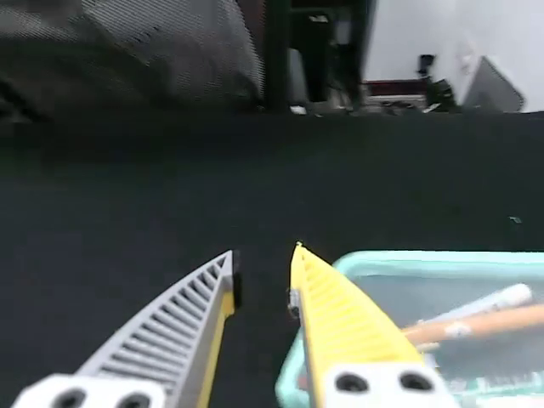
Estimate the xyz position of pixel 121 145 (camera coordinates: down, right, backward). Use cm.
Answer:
(-6.1, -15.9, -43.9)

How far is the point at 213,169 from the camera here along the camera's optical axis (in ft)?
1.333

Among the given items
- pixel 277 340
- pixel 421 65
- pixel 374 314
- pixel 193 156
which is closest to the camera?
pixel 374 314

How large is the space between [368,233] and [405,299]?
68 millimetres

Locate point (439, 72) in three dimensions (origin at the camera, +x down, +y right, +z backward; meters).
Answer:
(-0.559, 0.779, -1.709)

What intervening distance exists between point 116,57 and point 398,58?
1.563 m

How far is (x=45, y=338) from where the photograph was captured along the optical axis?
11.29 inches

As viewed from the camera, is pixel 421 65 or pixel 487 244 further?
pixel 421 65

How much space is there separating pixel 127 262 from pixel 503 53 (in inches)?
55.62

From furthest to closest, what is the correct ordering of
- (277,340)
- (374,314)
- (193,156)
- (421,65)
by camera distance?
(421,65), (193,156), (277,340), (374,314)

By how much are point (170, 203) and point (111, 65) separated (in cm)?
22.6

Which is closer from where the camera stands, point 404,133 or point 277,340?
point 277,340

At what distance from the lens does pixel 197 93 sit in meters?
0.539

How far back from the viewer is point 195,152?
426 mm

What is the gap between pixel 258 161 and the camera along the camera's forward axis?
41.2 centimetres

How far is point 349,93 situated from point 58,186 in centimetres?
164.1

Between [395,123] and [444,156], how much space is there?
7.0 centimetres

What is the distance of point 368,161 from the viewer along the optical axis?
0.405 metres

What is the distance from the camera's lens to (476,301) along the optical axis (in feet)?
0.947

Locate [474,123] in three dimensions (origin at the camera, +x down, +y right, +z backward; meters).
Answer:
(-0.087, 0.242, -0.443)

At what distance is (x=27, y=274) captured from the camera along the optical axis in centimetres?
32.6

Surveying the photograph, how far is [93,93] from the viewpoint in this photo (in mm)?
533

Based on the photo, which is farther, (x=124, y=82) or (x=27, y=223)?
(x=124, y=82)
